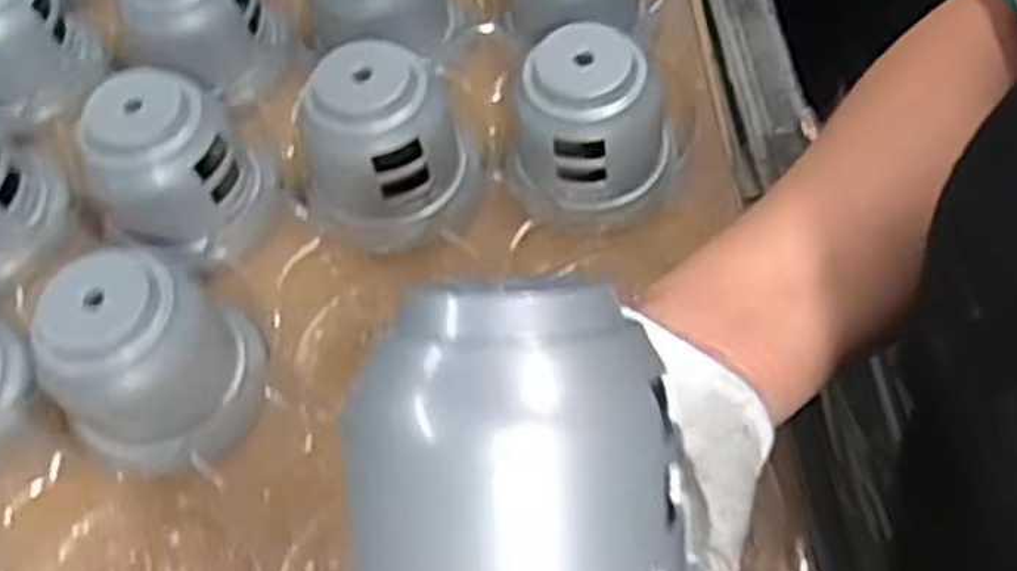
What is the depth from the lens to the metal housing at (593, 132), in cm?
52.5
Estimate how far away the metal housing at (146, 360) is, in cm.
46.1
